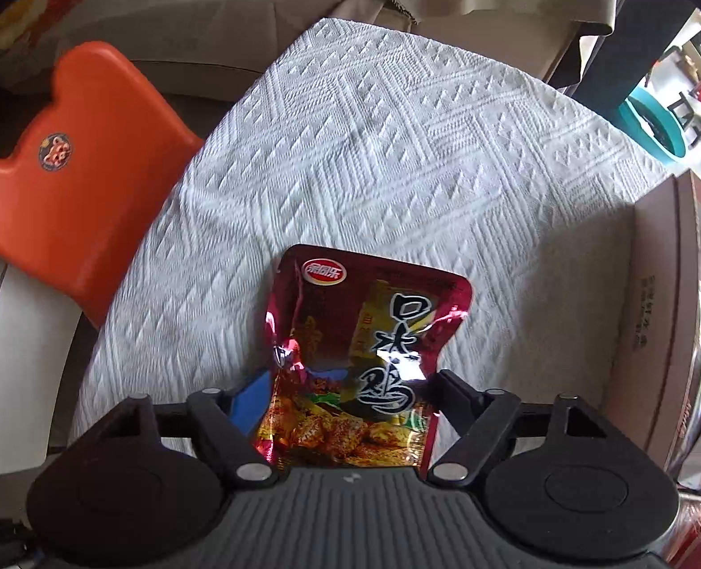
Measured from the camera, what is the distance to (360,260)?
0.437ft

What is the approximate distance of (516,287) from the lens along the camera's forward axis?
0.170 metres

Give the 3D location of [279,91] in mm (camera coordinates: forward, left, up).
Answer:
(210, 52, 141)

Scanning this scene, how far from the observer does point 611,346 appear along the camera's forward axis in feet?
0.523

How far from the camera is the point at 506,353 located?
0.162m

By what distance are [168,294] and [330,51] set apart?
21.8cm

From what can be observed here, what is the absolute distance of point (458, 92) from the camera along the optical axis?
0.675 ft

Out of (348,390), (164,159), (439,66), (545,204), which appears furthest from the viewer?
(164,159)

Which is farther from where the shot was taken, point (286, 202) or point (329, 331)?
point (286, 202)

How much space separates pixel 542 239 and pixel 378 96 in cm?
14.4

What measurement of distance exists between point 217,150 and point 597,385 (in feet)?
0.938

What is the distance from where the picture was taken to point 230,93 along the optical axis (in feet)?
2.361

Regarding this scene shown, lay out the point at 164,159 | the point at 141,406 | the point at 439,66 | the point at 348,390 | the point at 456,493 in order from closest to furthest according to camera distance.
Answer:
the point at 456,493
the point at 141,406
the point at 348,390
the point at 439,66
the point at 164,159

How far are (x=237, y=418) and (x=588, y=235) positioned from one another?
223mm

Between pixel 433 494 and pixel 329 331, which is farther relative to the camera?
pixel 329 331

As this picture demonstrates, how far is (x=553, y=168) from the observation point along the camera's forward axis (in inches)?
7.44

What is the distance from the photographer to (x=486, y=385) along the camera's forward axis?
0.520ft

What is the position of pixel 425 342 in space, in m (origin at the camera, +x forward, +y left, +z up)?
(0.121, -0.028, -0.022)

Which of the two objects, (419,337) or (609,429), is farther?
(419,337)

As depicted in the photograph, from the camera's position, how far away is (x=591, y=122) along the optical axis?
0.653 feet

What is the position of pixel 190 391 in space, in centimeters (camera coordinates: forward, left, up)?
(16.1, 8.8, -5.8)

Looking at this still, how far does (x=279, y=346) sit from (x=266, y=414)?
0.028 metres

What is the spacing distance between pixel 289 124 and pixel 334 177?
5.5 cm
